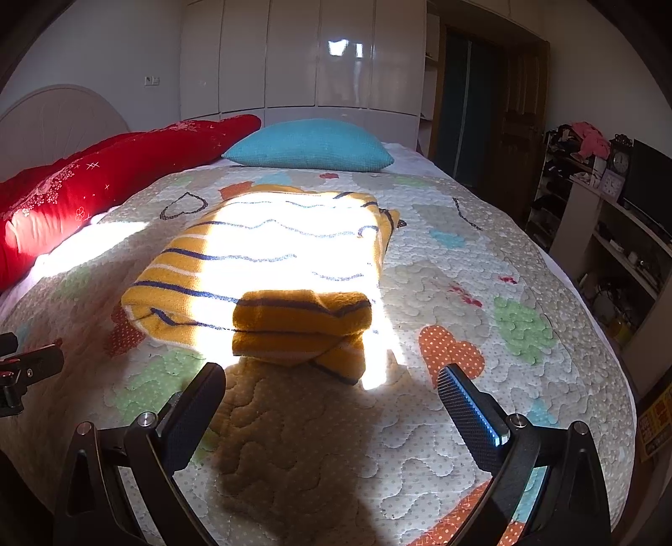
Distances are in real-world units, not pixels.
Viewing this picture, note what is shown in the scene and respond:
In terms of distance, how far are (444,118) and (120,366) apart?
10.986 feet

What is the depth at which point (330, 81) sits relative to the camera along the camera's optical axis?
60.80 inches

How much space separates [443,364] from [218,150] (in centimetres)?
100.7

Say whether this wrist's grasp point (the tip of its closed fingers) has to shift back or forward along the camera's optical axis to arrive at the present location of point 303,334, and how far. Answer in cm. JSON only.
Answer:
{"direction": "forward", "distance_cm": 3.0}

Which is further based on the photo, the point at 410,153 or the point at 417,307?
the point at 410,153

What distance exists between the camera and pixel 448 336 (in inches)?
7.77

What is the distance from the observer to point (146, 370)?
15.3cm

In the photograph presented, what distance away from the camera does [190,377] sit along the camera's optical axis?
0.512 ft

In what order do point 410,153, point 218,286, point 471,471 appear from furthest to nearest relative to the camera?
point 410,153, point 218,286, point 471,471

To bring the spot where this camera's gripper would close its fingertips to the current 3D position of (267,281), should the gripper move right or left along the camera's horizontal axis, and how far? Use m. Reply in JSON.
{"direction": "left", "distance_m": 0.045}

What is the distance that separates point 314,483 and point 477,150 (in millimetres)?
3519

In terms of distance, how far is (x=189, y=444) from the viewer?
68 mm

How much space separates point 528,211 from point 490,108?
1535 mm

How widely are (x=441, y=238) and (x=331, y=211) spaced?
7.36 inches

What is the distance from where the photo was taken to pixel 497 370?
168mm

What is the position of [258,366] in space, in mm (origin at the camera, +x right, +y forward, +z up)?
(-51, 170, -54)

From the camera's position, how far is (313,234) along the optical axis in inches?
8.20

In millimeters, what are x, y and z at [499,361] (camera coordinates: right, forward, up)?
(138, 175, -59)

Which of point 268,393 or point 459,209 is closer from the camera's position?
point 268,393

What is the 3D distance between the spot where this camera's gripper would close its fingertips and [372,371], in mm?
55

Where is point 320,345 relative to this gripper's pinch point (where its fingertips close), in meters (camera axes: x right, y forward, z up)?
(-0.008, 0.031, 0.001)

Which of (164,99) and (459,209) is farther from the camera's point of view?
(164,99)

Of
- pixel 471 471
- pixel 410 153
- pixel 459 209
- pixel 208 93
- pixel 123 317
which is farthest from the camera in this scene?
pixel 208 93

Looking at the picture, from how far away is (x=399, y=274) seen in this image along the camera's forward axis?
0.267 meters

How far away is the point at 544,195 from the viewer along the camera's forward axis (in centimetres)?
150.7

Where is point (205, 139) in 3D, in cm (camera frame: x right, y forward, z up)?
(-45.0, 72.9, 53.7)

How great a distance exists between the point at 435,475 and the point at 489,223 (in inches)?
16.33
